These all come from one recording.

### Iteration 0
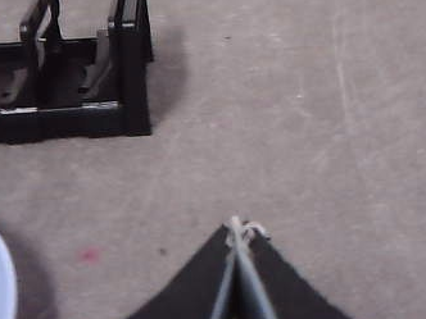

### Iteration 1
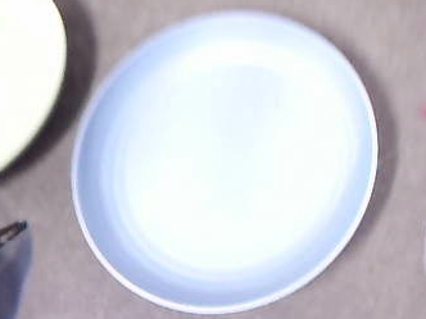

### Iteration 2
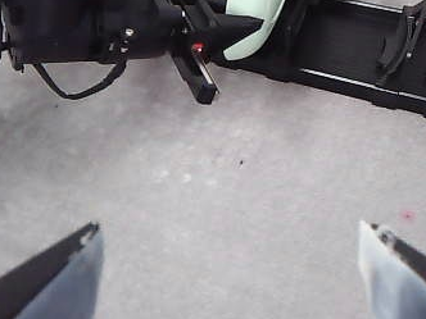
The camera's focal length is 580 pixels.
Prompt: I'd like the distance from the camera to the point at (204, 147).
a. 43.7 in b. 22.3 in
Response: b.

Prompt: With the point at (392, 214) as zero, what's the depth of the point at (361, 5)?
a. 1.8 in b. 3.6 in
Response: b.

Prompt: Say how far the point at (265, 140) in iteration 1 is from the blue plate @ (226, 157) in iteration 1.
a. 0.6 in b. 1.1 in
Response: b.

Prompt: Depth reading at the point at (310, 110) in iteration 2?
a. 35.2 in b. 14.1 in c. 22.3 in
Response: c.

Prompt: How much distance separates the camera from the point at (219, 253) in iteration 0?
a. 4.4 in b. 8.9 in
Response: a.

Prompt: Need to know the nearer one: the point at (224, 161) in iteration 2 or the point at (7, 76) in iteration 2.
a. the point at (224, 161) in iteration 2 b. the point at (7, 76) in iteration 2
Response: a.

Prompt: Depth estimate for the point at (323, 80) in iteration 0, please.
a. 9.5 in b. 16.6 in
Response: b.

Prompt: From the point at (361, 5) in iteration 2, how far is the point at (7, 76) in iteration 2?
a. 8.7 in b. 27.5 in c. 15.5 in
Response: c.

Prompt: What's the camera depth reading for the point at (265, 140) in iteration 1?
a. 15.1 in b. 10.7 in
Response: a.

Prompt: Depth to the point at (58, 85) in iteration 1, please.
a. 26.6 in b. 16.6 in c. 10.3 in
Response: b.

